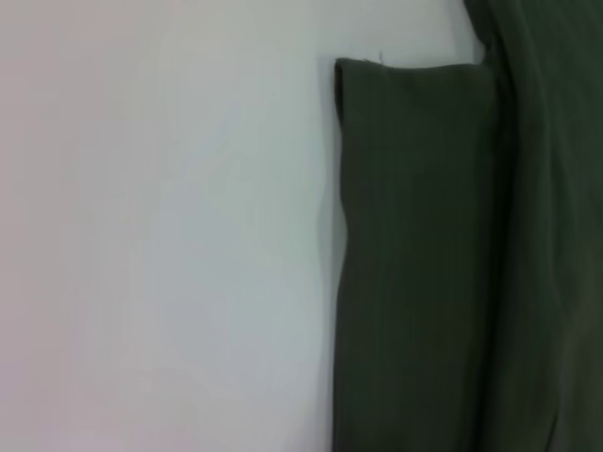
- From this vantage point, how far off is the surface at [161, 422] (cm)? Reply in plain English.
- It's roughly 17.9 cm from the lens.
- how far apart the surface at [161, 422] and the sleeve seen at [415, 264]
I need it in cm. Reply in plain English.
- Looks like 11.5 cm.
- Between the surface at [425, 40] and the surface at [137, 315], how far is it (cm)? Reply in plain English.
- Best guess: 18.4 cm.
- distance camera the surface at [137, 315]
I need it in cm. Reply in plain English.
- Around 18.4 cm.
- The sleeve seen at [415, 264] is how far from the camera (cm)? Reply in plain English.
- That's 23.4 cm.
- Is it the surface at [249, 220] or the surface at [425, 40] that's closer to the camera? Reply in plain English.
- The surface at [249, 220] is nearer.
